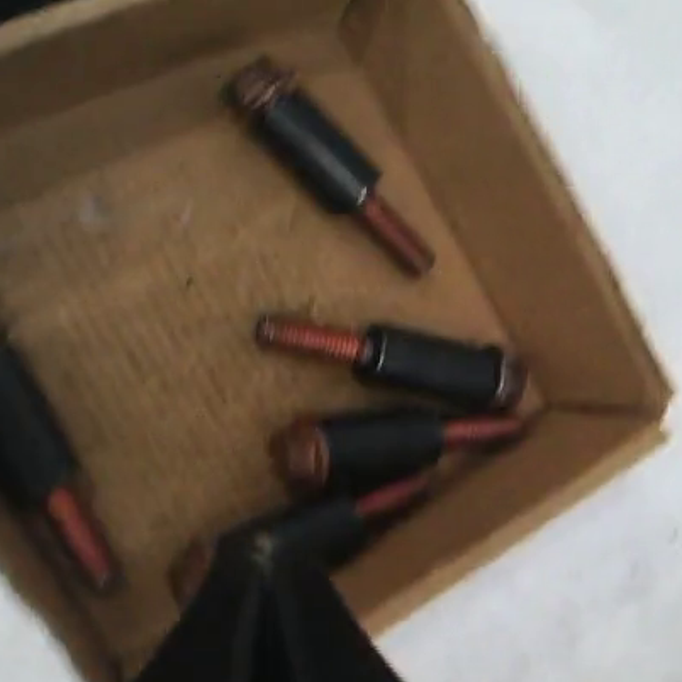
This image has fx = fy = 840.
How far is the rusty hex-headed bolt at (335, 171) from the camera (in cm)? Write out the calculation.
Real size ~ 7.3 cm
Edge pixels: (244, 68), (423, 272)
Size in pixels = sqrt((423 - 244)**2 + (272 - 68)**2) = 271 px
Distance = focal length * real size / size in pixels = 840 * 7.3 / 271 = 22.6 cm
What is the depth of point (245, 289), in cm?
22.2
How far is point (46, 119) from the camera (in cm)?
21.0
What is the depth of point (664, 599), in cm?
25.6
